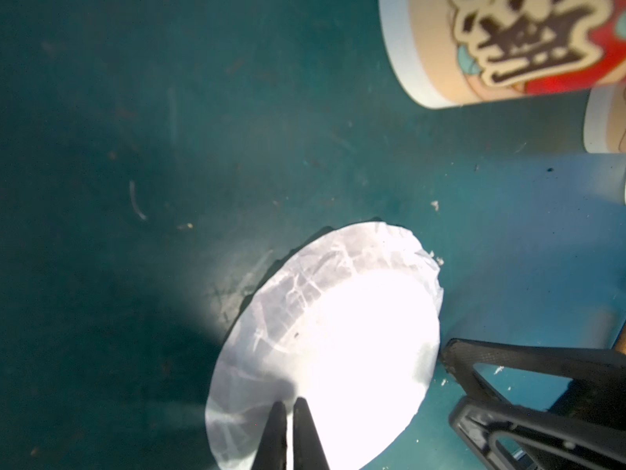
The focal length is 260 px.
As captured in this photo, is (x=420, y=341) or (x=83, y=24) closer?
(x=83, y=24)

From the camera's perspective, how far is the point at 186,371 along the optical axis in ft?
0.225

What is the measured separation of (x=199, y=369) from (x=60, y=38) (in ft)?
0.244

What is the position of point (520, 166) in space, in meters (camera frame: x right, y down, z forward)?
(0.104, -0.032, 0.146)

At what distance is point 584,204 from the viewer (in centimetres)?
20.9

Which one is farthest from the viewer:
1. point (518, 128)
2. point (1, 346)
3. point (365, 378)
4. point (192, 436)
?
point (518, 128)

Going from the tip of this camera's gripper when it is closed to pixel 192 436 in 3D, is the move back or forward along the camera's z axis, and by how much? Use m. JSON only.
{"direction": "back", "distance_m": 0.018}

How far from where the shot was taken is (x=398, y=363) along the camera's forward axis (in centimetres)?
11.4

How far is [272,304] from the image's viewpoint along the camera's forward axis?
0.076 metres

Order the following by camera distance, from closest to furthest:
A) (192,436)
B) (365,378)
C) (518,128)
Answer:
1. (192,436)
2. (365,378)
3. (518,128)

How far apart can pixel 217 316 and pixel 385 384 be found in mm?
82

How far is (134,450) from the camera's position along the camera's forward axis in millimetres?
65

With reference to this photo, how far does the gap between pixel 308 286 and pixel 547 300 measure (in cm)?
23.2

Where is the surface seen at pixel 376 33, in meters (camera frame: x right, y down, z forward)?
(0.018, -0.054, 0.082)

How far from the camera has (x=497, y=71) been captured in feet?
0.243

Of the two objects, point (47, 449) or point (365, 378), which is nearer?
point (47, 449)

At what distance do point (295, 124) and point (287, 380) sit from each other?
0.239ft

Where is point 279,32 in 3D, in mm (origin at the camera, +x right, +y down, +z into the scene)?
(-9, -45, 66)

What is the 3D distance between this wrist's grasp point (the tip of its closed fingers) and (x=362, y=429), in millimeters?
42

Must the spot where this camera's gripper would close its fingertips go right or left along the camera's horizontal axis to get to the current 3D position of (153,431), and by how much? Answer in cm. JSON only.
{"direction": "left", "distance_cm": 3.7}

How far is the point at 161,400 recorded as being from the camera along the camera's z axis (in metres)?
0.066

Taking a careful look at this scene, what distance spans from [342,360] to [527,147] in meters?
0.137

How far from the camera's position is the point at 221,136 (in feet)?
0.208

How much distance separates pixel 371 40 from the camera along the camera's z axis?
8.1 centimetres

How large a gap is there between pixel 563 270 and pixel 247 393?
259 mm

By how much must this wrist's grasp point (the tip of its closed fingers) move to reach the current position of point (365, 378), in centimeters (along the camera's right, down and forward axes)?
(2.9, -0.3, 1.3)

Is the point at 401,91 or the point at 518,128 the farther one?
the point at 518,128
